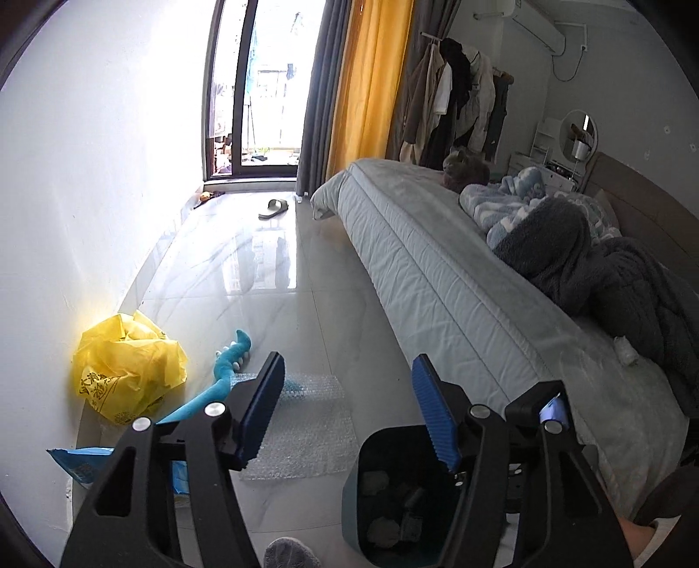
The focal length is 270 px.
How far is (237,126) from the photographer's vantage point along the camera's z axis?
5.378 ft

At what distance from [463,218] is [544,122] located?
255.2 centimetres

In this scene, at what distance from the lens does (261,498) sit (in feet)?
1.421

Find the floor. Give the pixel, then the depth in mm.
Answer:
(284, 306), 937 mm

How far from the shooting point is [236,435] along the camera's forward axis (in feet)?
0.224

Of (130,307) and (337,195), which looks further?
(337,195)

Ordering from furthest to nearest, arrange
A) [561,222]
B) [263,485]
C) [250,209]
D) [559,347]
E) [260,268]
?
1. [250,209]
2. [260,268]
3. [263,485]
4. [561,222]
5. [559,347]

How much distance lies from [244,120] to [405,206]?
1745 millimetres

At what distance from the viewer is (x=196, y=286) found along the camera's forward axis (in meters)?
0.943

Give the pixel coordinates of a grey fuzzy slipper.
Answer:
[286, 553]

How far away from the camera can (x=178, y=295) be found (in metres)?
0.891

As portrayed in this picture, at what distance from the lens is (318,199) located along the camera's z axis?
122.1 centimetres

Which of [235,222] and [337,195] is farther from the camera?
[235,222]

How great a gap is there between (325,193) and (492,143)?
1.497m

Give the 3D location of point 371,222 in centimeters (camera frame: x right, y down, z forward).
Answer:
(7.5, -20.2, 78.5)

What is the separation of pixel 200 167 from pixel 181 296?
1293 mm

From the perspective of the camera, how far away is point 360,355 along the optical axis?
0.807 m

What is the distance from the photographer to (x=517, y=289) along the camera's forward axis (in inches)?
15.63

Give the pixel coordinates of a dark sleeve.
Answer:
(666, 498)

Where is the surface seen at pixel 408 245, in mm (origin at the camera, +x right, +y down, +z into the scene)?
(143, -102, 606)
